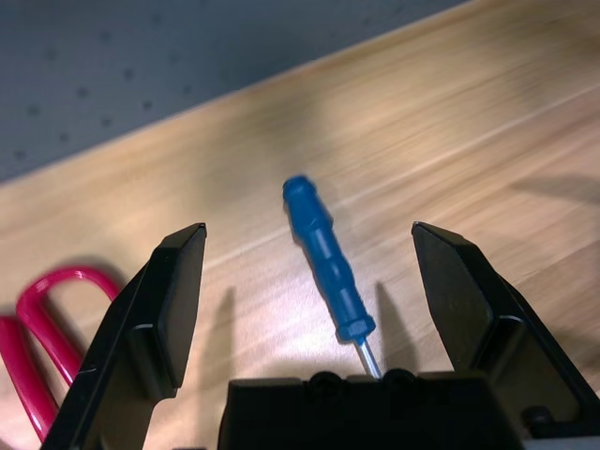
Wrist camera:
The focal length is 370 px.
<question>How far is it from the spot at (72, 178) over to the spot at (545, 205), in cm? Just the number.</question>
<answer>26.1</answer>
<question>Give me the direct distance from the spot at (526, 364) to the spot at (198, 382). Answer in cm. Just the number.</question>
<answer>14.0</answer>
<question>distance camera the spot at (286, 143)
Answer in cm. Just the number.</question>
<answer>21.3</answer>
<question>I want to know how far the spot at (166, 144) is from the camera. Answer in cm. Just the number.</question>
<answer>21.6</answer>
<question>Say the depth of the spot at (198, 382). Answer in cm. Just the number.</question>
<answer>17.2</answer>
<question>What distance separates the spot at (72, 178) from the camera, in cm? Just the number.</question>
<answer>21.0</answer>
